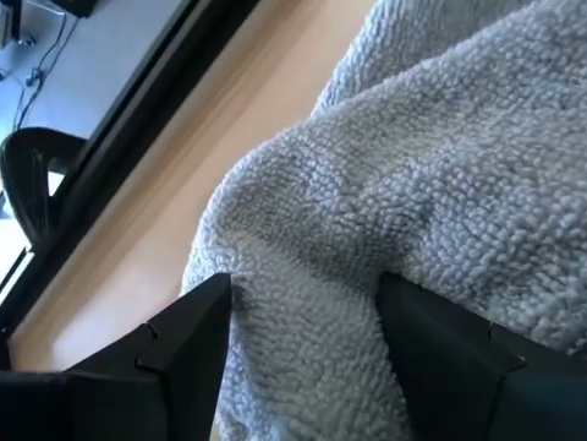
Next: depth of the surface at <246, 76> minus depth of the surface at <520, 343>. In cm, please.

10.7

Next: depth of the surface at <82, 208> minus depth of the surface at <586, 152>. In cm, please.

13.4

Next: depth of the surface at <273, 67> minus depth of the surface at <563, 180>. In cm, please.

8.5

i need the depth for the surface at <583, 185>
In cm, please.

8.0

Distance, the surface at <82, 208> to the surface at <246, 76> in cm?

12.2

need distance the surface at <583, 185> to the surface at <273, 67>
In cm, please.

12.3

